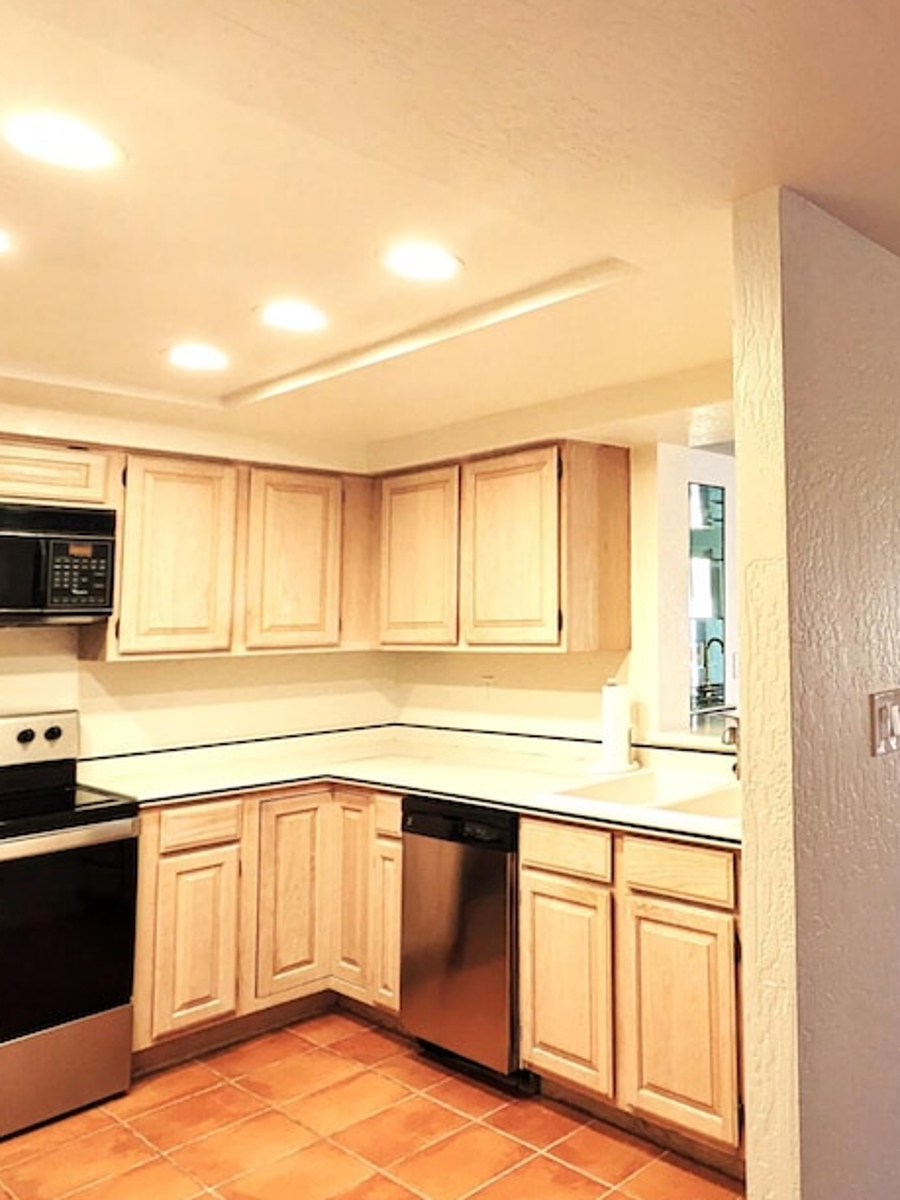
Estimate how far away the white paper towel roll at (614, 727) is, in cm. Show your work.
Endpoints: (615, 681), (616, 772)
Actual size ≈ 31.1 cm
Apparent size = sqrt((616 - 615)^2 + (772 - 681)^2) = 91 px
Focal length ≈ 980 px
Depth = focal length * actual size / apparent size = 980 * 31.1 / 91 = 334.9 cm
